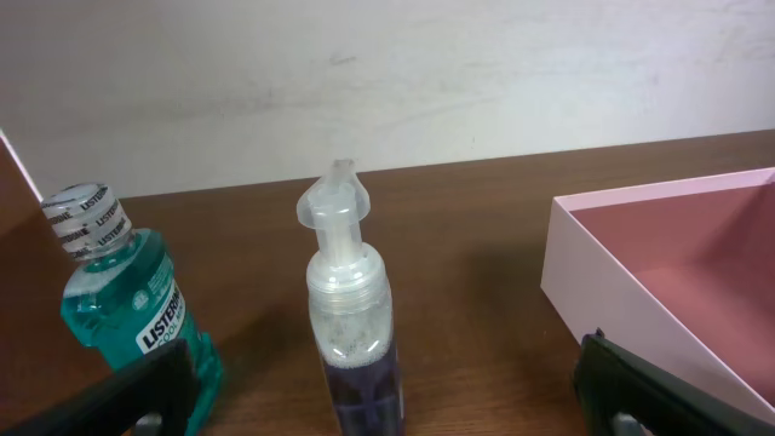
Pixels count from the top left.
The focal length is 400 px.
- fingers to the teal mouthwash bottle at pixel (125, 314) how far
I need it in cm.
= 18.3
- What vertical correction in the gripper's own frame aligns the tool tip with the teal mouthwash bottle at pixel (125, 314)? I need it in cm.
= down: 6.7
